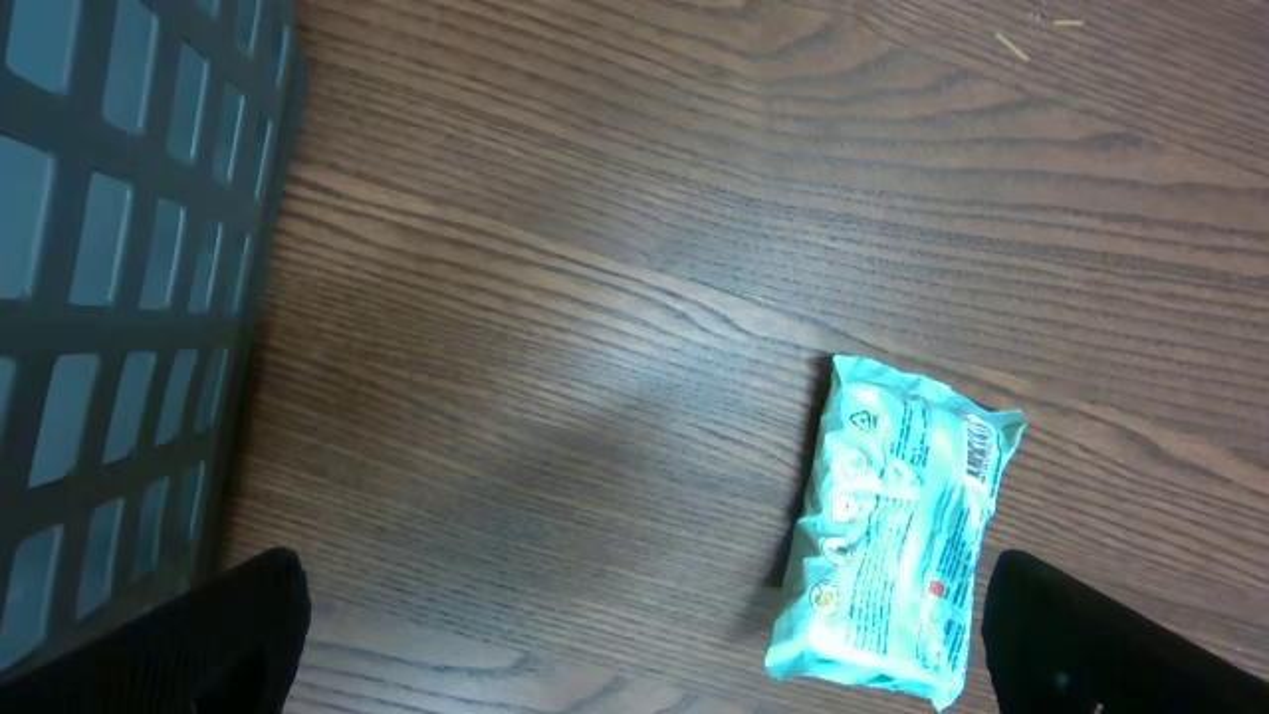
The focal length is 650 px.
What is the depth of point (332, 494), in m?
0.254
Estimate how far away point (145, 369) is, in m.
0.173
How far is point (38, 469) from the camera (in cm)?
13.6
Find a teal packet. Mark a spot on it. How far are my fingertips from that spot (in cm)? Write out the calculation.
Where the fingertips would meet: pixel (630, 588), depth ≈ 9.5 cm
Teal packet: pixel (915, 455), depth ≈ 25.0 cm
Ahead = object depth − fingertip depth = 25.0 − 9.5 = 15.5 cm
Right of the fingertips ≈ 10.9 cm
Down from the fingertips ≈ 0.3 cm
Distance = √(ahead² + right² + down²) = √(15.5² + 10.9² + 0.3²) = 19.0 cm
